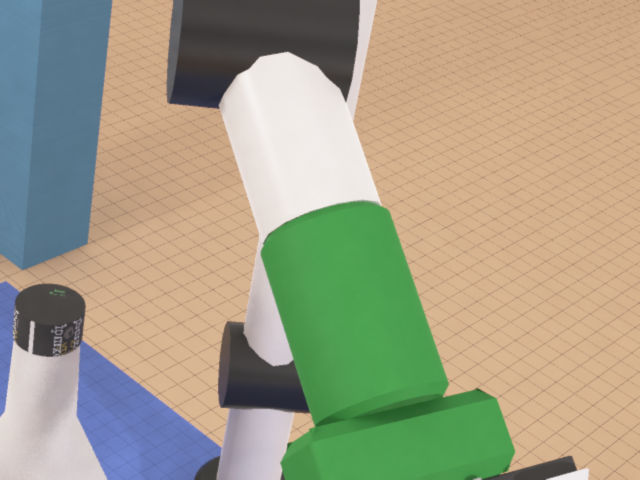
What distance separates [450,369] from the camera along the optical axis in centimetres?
221.9

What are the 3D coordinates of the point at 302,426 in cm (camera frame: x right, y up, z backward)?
(-2.5, -26.5, -204.6)

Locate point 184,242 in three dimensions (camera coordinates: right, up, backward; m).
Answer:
(-0.224, -0.004, -2.384)

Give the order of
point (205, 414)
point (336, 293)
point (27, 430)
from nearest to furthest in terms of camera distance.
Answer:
point (336, 293)
point (27, 430)
point (205, 414)

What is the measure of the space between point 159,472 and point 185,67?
0.568 metres

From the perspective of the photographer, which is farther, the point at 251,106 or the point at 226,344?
the point at 226,344

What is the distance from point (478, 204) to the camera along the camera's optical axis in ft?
8.715

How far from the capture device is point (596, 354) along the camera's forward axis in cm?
232.0

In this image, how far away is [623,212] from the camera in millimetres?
2726

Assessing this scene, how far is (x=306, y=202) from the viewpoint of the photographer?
1.464ft

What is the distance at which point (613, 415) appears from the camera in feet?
7.195

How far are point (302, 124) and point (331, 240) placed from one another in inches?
1.56

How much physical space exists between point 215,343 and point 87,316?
197mm

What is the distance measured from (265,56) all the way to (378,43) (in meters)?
2.739

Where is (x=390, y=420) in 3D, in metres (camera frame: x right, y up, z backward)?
(0.021, -0.054, -0.434)

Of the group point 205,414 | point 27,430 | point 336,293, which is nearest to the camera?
point 336,293

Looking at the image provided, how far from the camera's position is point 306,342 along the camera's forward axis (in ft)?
1.443

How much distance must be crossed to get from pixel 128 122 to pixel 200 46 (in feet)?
7.410

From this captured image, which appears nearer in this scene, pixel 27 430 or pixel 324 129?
pixel 324 129

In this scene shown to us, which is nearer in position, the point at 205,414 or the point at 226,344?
the point at 226,344

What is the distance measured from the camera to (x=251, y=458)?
89.6 cm

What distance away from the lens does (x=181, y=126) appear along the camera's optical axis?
2.708 meters

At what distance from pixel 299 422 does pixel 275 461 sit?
1.154 metres
